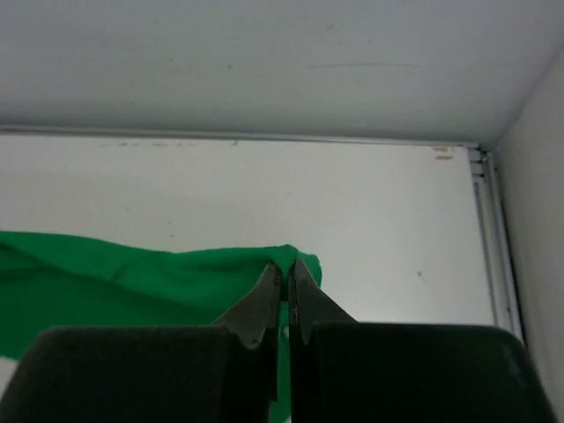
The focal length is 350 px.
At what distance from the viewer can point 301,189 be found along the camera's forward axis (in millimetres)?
639

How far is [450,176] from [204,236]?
460mm

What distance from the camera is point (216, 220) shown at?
2.045ft

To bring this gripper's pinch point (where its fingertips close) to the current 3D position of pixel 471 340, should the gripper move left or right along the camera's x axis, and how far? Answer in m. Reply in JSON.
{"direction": "right", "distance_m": 0.020}

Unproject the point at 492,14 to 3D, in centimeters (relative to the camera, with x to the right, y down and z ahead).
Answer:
(27.9, -27.0, 46.4)

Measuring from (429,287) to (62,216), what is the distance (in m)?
0.67

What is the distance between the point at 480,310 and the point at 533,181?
22.7cm

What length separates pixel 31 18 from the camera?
21.05 inches

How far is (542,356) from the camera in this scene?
1.715ft

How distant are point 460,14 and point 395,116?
0.20m

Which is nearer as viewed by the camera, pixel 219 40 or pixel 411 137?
pixel 219 40

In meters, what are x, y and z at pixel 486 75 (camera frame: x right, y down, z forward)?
(0.320, -0.222, 0.550)

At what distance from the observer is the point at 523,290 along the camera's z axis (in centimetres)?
57.3

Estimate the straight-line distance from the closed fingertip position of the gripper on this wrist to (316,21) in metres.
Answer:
0.46

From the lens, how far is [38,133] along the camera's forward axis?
0.75 metres

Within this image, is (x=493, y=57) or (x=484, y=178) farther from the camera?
(x=484, y=178)

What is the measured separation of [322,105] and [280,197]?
7.39 inches

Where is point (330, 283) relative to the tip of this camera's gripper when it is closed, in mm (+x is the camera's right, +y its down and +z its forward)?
(73, 90, 417)

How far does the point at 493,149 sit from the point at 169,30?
631 millimetres

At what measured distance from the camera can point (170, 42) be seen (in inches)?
21.64

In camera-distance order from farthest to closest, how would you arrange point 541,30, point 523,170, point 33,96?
1. point 33,96
2. point 523,170
3. point 541,30

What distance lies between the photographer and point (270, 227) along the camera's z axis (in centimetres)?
61.1

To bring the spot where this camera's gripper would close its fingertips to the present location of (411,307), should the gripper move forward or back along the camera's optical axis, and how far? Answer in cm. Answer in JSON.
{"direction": "forward", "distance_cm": 39.3}

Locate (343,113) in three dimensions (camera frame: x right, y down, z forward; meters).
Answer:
(0.108, -0.190, 0.654)

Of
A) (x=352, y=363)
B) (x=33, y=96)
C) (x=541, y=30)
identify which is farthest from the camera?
(x=33, y=96)

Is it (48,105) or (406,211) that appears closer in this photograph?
(406,211)

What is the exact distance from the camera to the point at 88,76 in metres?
0.63
